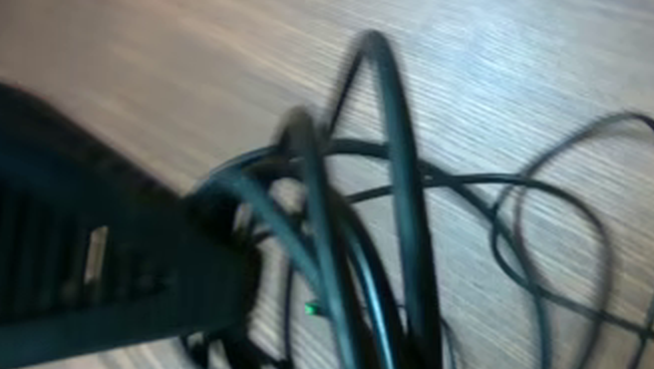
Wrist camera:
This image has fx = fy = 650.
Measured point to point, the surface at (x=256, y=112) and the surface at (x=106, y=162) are 320 mm apart.
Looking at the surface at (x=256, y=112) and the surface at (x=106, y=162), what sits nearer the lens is the surface at (x=106, y=162).
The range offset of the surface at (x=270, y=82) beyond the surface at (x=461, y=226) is 124 mm.
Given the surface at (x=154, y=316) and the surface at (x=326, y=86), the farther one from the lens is the surface at (x=326, y=86).
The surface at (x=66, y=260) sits 132 mm from the camera.
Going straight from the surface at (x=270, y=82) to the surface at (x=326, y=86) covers 51 mm.
